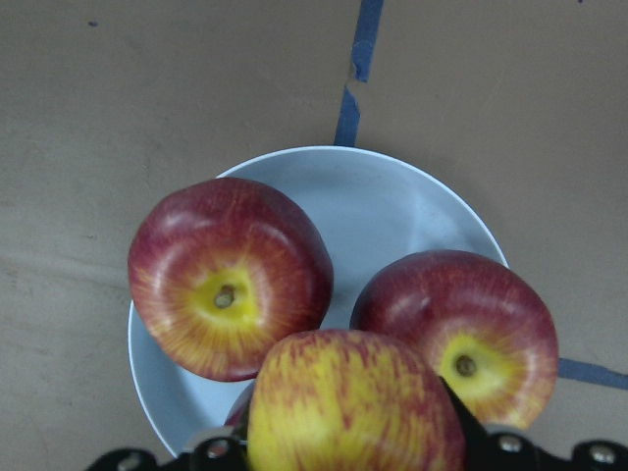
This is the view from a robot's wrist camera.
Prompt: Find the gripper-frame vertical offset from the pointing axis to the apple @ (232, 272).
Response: 45 mm up

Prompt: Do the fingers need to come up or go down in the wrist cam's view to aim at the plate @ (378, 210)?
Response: up

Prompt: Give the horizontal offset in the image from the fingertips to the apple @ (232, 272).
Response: 41 mm to the left

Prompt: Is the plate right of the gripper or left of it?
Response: right

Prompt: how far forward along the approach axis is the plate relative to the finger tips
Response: ~64 mm

